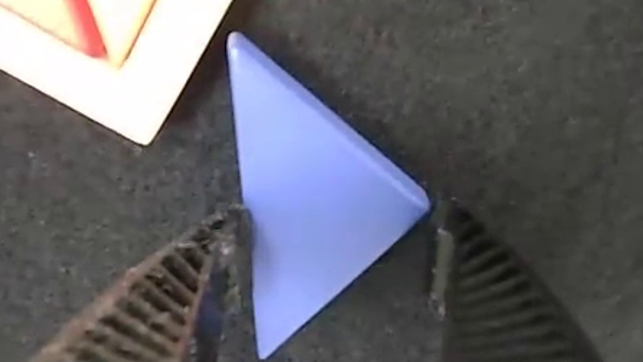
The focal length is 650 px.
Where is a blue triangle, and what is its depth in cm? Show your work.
Location: (327, 202)
Endpoints: (243, 196), (409, 179)
Size in the image = √((409 - 243)² + (196 - 179)²) = 167 px
Physical size ≈ 3.1 cm
Depth = focal length · physical size / size in the image = 650 · 3.1 / 167 = 12.1 cm
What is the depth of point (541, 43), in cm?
11.5
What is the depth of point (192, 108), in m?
0.121
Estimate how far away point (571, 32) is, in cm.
11.4
